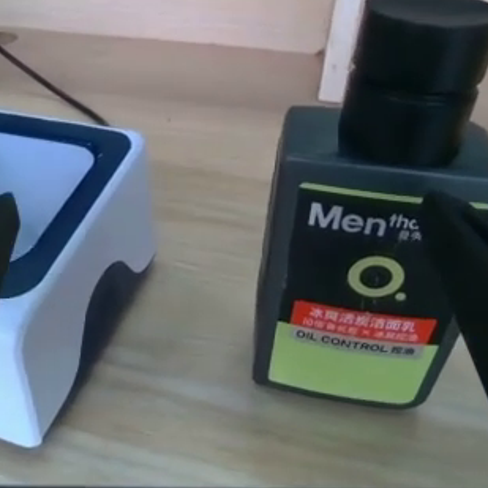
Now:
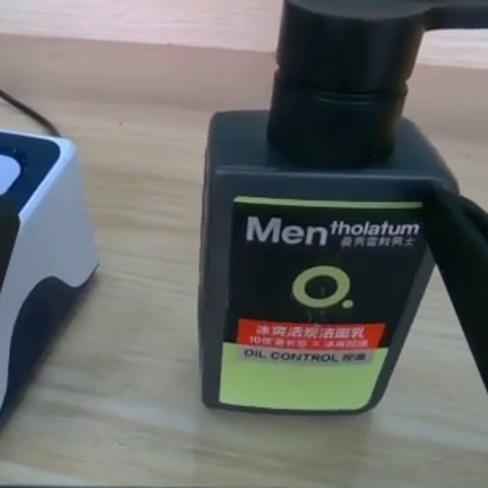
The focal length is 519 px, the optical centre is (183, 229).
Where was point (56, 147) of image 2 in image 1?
[127, 140]
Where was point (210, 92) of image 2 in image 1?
[254, 91]
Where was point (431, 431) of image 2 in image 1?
[481, 421]
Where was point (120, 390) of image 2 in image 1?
[180, 370]
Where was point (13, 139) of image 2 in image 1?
[86, 131]
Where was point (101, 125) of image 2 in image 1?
[150, 121]
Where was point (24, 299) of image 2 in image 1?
[97, 280]
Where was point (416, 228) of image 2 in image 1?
hidden
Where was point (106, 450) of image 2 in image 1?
[170, 425]
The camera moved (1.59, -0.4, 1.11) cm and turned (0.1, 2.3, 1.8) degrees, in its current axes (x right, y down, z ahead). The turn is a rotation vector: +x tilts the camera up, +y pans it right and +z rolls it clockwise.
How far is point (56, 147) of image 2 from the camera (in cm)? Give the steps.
Same point in image 1: (127, 140)
Lens distortion: small
Corrected for the turn = (127, 140) rotated by (-0.1, -2.3, -1.8) degrees = (103, 143)
Shift in x = 103 - 56 = 47 px
Pixels from centre = 103 - 183 = -80 px
Depth = (focal length × move right - pixels from centre × move ahead) / shift = (519 × 1.59 - (-80) × 1.11) / 47 = (825.21 - (-88.8)) / 47 = 914.01 / 47 = 19.4 cm
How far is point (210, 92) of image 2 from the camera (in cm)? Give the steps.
Same point in image 1: (254, 91)
Lens distortion: small
Corrected for the turn = (254, 91) rotated by (-0.1, -2.3, -1.8) degrees = (229, 91)
Shift in x = 229 - 210 = 19 px
Pixels from centre = 229 - 183 = 46 px
Depth = (focal length × move right - pixels from centre × move ahead) / shift = (519 × 1.59 - 46 × 1.11) / 19 = (825.21 - 51.06) / 19 = 774.15 / 19 = 40.7 cm
